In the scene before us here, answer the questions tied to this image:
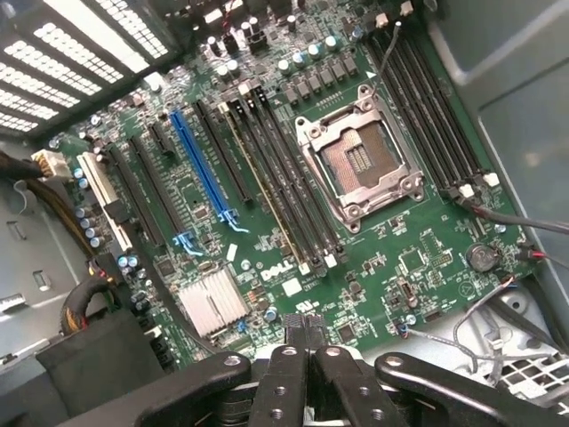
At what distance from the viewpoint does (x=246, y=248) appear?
0.947 feet

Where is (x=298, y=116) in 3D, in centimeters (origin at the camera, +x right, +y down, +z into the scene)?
(1.2, -8.1, 28.2)

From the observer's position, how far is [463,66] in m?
0.260

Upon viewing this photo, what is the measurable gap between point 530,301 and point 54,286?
0.375 m

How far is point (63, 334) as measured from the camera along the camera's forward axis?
0.228m

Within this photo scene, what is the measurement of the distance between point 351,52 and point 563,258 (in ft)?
0.728

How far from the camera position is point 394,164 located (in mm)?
276

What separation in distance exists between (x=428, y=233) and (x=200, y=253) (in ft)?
0.596

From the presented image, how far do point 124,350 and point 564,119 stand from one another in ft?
1.010

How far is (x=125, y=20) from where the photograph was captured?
220 millimetres

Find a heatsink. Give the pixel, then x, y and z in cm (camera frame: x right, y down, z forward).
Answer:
(213, 301), at (-5.6, 6.6, 27.9)

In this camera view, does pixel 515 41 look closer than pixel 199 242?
Yes

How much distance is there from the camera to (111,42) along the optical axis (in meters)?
0.234

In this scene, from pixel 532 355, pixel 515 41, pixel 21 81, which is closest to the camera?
pixel 515 41

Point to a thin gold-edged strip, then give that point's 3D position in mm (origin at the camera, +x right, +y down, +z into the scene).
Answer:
(264, 189), at (-14, -22, 266)

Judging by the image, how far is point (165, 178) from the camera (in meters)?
0.291

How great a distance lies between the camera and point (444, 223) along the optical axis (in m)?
0.278

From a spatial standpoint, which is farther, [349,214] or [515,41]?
[349,214]

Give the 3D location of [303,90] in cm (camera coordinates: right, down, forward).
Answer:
(1.6, -10.0, 27.5)
